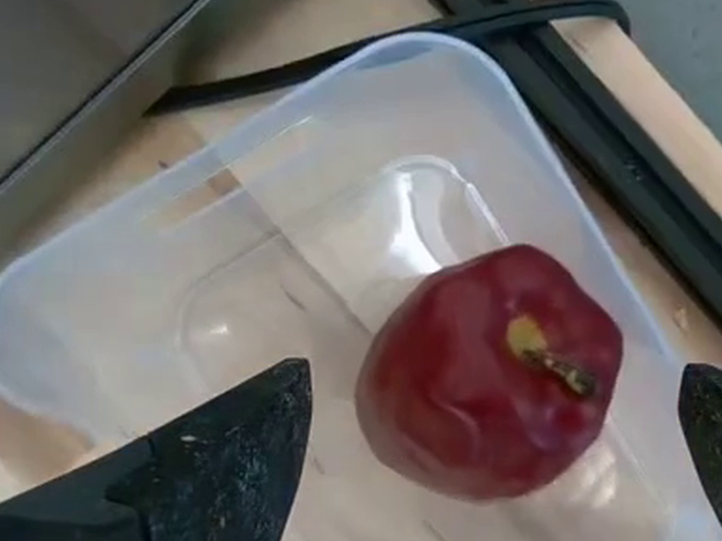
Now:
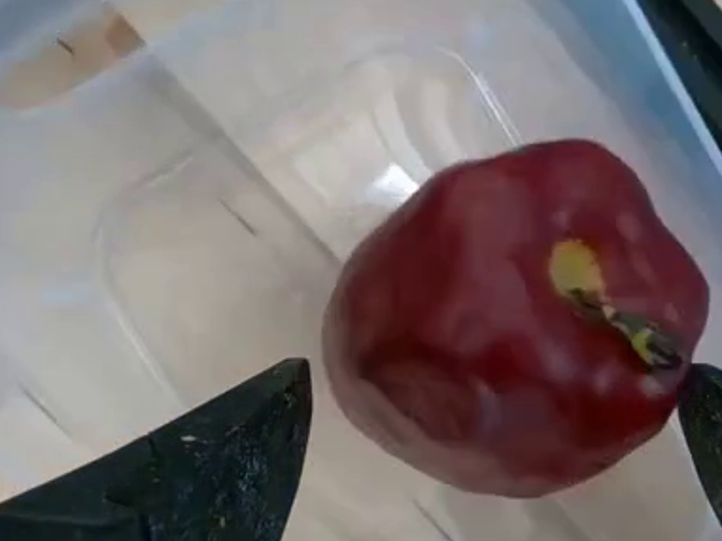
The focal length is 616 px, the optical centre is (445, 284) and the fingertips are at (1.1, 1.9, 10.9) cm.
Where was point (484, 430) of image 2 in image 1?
[474, 451]
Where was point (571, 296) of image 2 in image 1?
[524, 355]
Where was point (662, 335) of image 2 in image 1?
[586, 373]
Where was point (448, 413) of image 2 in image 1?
[455, 446]
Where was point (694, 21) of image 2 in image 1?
[630, 146]
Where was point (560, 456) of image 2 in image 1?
[528, 464]
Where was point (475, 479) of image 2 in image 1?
[473, 489]
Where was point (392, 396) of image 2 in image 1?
[418, 441]
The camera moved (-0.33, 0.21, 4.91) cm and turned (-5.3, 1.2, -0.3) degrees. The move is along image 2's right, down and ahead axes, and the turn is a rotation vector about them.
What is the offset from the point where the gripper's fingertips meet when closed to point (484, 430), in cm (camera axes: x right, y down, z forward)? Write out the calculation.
Same point in image 1: (474, 451)
Lens distortion: small
Corrected for the turn = (474, 451) rotated by (5.3, -1.2, 0.3) degrees = (460, 391)
Parallax in y = 391 − 430 = -39 px
Pixels from centre = 391 − 284 = 107 px
Depth = (focal length × move down − pixels from centre × move ahead) / parallax = (616 × 0.21 − 107 × 4.91) / (-39) = (129.36 − 525.37) / (-39) = -396.01 / (-39) = 10.2 cm
Right of the camera = (x − centre x) × depth / focal length = (484 − 445) × 10.2 / 616 = 0.6 cm
Down from the camera = (y − centre y) × depth / focal length = (430 − 284) × 10.2 / 616 = 2.4 cm
From the fingertips = (right, down, depth) − fingertips = (0.6, 2.4, 10.2) − (1.1, 1.9, 10.9) = (-0.5, 0.5, -0.7) cm
Between the fingers? yes
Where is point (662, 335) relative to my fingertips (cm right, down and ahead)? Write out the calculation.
Same point in image 1: (586, 373)
Lens distortion: small
Corrected for the turn = (586, 373) rotated by (5.3, -1.2, 0.3) degrees = (571, 316)
Parallax in x = 571 − 662 = -91 px
Pixels from centre = 571 − 445 = 126 px
Depth = (focal length × move right − pixels from centre × move ahead) / parallax = (616 × (-0.33) − 126 × 4.91) / (-91) = (-203.28 − 618.66) / (-91) = -821.94 / (-91) = 9.0 cm
Right of the camera = (x − centre x) × depth / focal length = (662 − 445) × 9.0 / 616 = 3.2 cm
Down from the camera = (y − centre y) × depth / focal length = (335 − 284) × 9.0 / 616 = 0.7 cm
From the fingertips = (right, down, depth) − fingertips = (3.2, 0.7, 9.0) − (1.1, 1.9, 10.9) = (2.1, -1.2, -1.9) cm
Between the fingers? maybe
